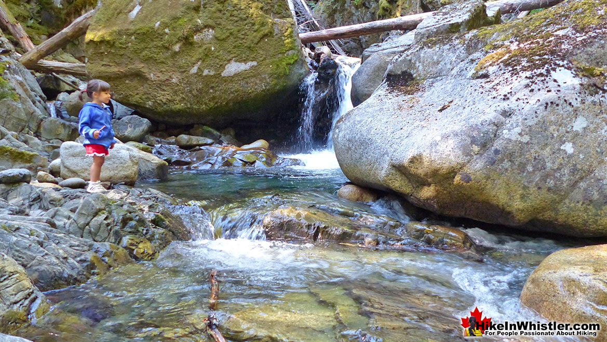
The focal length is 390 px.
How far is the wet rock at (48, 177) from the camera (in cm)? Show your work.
Edge pixels: (36, 177), (56, 179)
Actual size ~ 29.6 cm
Size in the image = sqrt((56 - 36)**2 + (179 - 177)**2) = 20 px
Depth = focal length * actual size / size in the image = 390 * 29.6 / 20 = 577.2 cm
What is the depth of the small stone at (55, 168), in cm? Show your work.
Edge pixels: (57, 157), (57, 176)
Actual size ~ 30.2 cm
Size in the image = 176 - 157 = 19 px
Depth = focal length * actual size / size in the image = 390 * 30.2 / 19 = 619.9 cm
